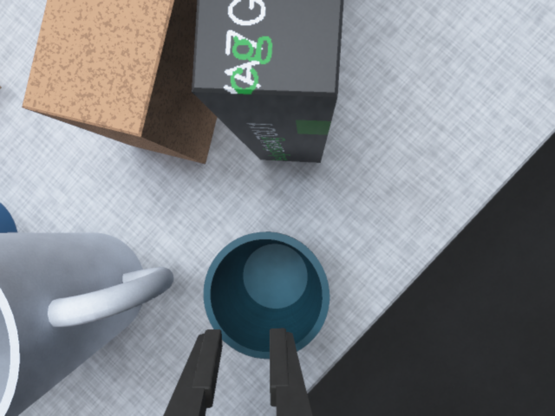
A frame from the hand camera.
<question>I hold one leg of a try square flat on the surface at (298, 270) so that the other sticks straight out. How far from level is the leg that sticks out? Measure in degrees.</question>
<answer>90</answer>
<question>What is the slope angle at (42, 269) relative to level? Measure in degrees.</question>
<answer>87</answer>
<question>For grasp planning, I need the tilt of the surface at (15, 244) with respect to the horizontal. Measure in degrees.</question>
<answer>87</answer>
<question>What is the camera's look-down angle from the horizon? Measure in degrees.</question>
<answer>85</answer>
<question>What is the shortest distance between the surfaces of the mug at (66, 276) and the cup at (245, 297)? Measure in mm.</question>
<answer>15</answer>
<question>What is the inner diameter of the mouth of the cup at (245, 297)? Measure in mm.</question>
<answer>48</answer>
